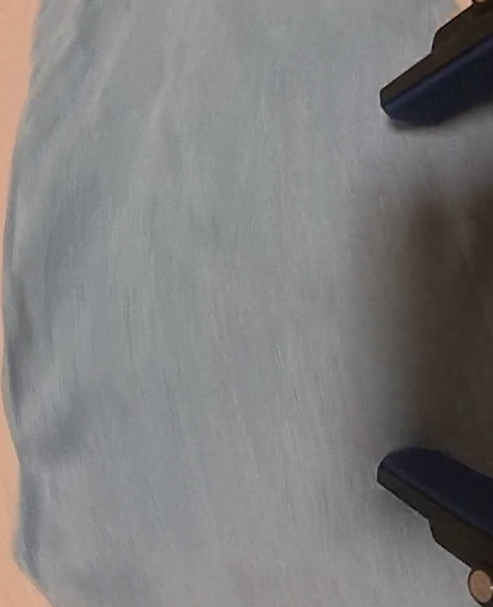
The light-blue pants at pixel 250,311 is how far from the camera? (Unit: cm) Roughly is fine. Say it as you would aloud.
twelve centimetres
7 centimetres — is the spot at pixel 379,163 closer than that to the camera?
no
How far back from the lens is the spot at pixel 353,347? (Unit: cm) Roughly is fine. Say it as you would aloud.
eleven centimetres
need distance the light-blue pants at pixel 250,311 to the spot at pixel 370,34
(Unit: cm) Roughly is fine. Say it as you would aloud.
eight centimetres
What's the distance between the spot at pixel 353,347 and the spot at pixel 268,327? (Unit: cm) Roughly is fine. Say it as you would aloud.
two centimetres
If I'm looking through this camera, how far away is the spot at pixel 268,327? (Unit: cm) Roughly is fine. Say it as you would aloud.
twelve centimetres
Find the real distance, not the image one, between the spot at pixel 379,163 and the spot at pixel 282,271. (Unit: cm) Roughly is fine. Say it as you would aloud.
four centimetres
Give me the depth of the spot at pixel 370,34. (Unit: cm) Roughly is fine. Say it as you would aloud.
eleven centimetres
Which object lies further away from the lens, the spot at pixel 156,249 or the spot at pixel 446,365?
the spot at pixel 156,249
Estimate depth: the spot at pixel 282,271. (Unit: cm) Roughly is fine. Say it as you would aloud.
twelve centimetres
